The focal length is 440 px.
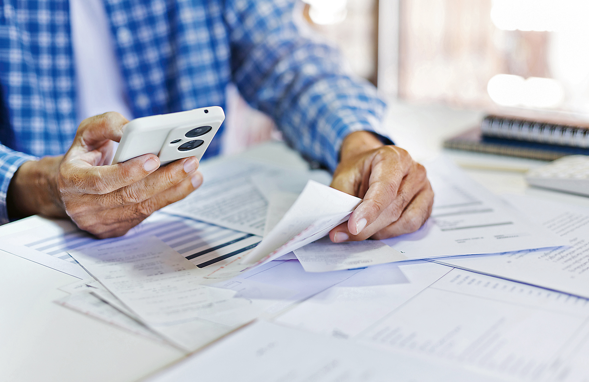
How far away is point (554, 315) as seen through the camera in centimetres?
38

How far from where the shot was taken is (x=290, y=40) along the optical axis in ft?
3.38

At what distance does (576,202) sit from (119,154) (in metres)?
0.64

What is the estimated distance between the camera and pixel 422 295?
0.42 meters

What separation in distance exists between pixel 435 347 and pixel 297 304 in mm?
128

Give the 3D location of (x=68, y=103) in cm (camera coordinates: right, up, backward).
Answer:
(-49, 19, -97)

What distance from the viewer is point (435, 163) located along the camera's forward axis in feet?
2.61

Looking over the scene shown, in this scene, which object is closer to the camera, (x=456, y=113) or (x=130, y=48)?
(x=130, y=48)

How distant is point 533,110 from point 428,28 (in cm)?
257

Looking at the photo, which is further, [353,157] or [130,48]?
[130,48]

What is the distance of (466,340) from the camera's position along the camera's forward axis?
351 millimetres

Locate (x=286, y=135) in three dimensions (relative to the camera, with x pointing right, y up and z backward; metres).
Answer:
(-0.02, 0.13, -1.02)

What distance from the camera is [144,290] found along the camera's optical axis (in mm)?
441

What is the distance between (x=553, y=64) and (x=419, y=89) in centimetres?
96

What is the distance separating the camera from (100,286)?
461 mm

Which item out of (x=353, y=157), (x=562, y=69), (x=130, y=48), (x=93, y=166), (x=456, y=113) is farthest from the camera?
(x=562, y=69)

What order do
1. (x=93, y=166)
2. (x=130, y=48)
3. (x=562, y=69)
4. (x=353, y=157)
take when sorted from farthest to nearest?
(x=562, y=69) → (x=130, y=48) → (x=353, y=157) → (x=93, y=166)

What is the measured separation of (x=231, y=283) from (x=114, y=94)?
76cm

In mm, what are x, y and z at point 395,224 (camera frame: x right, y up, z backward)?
(124, -41, -542)

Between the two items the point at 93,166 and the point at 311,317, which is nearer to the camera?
the point at 311,317

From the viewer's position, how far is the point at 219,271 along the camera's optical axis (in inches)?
18.9

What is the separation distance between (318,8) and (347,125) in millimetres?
2982

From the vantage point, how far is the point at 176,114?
434 mm
